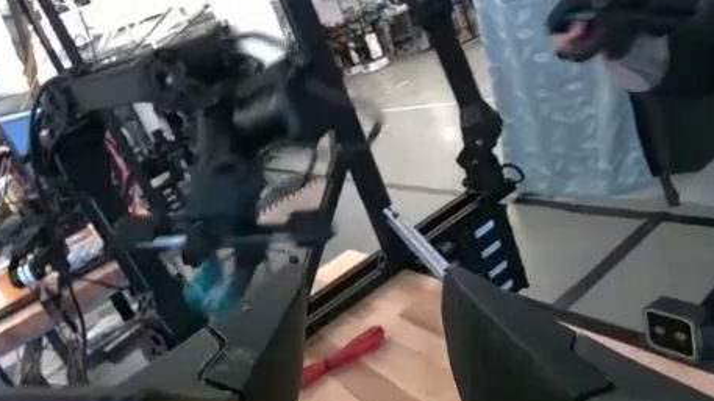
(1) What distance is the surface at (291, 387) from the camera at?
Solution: Its depth is about 91 mm.
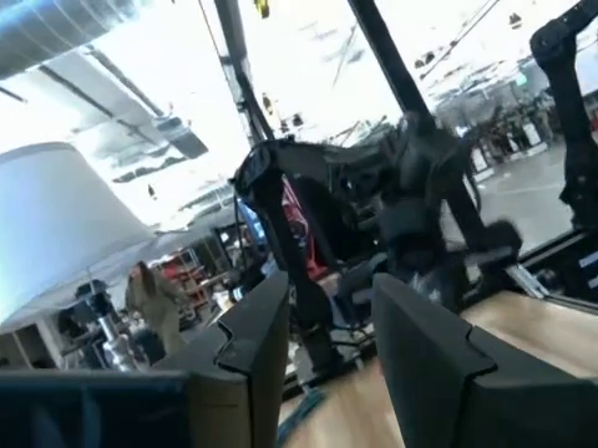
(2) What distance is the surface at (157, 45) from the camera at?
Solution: Its depth is about 3620 mm.
